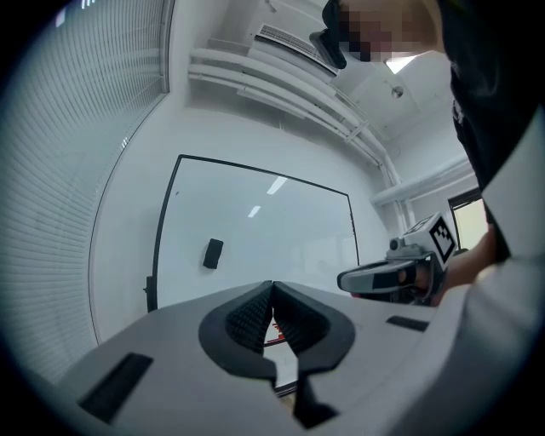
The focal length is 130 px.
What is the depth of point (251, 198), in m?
0.648
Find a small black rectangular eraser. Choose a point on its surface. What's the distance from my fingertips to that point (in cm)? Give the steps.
Where the fingertips would meet: at (280, 277), depth ≈ 11.0 cm
Small black rectangular eraser: at (214, 252), depth ≈ 47.8 cm
Forward = object depth - fingertip depth = 47.8 - 11.0 = 36.8 cm
Right of the fingertips ≈ -23.9 cm
Down from the fingertips ≈ 8.3 cm
Straight-line distance = √(forward² + right² + down²) = √(36.8² + (-23.9)² + 8.3²) = 44.7 cm
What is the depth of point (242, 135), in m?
1.117
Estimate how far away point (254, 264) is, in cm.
56.0
